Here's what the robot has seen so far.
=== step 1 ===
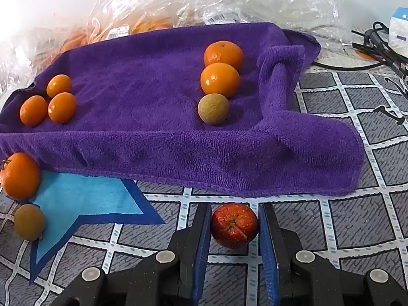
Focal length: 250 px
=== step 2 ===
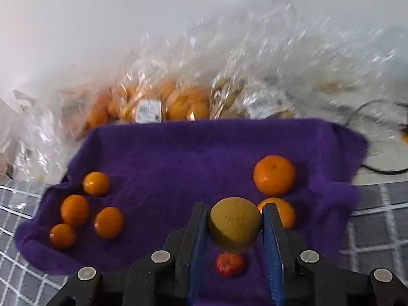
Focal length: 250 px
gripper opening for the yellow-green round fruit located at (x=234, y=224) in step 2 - 24mm
